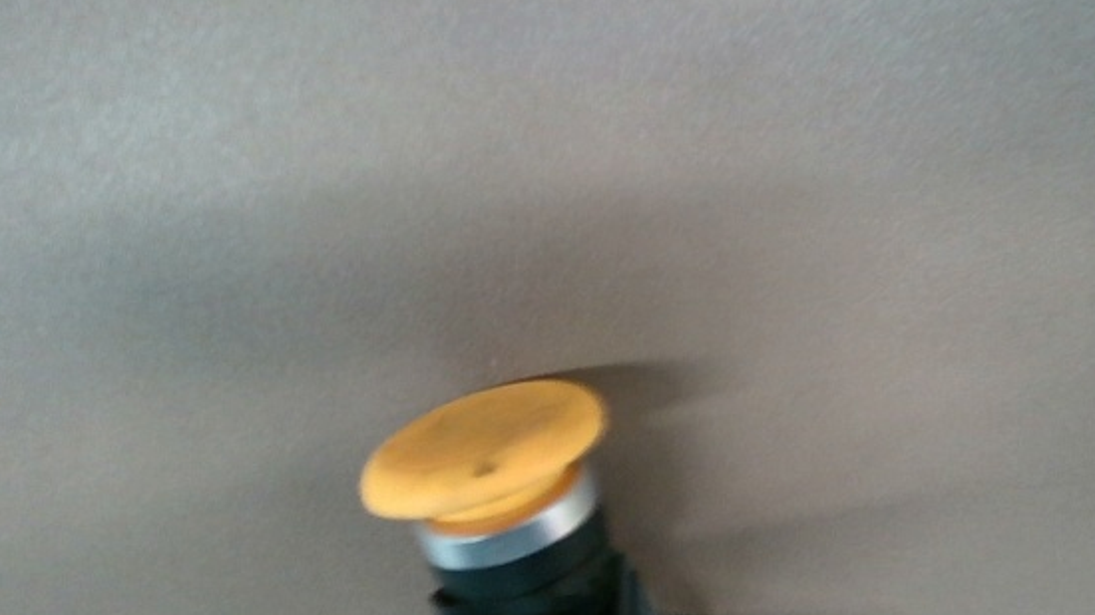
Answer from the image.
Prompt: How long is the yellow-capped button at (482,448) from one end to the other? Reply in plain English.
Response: The true length of the yellow-capped button at (482,448), not its pixel size, is 3.9 cm.

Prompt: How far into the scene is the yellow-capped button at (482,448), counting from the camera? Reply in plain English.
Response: The distance between the lens and the yellow-capped button at (482,448) is 11.4 cm.

